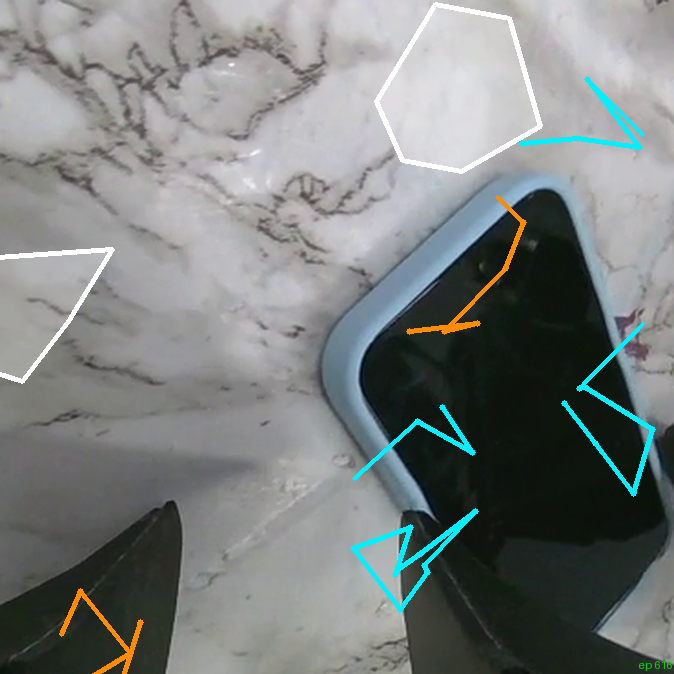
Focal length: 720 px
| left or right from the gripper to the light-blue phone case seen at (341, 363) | right |
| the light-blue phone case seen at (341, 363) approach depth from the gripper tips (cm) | 3 |
